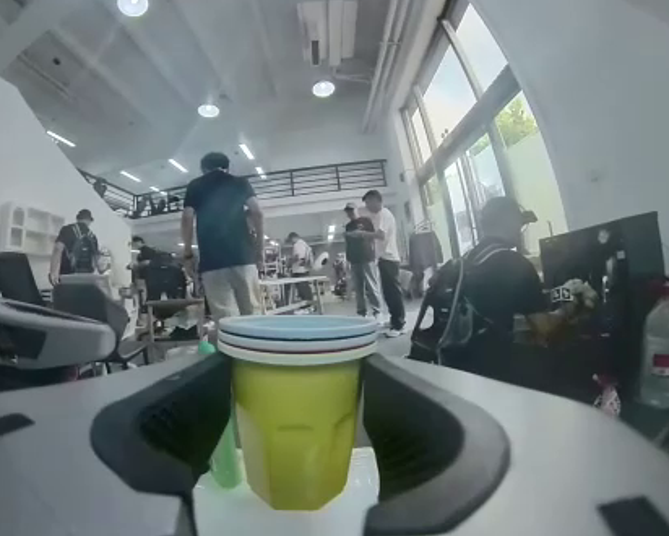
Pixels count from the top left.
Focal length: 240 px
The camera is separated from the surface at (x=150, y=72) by 3.37 meters.
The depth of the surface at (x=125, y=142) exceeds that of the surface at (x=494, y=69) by 2.93 meters.
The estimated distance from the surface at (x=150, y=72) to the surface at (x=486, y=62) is 6.31 meters.
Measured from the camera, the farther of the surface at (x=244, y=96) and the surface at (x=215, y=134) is the surface at (x=215, y=134).
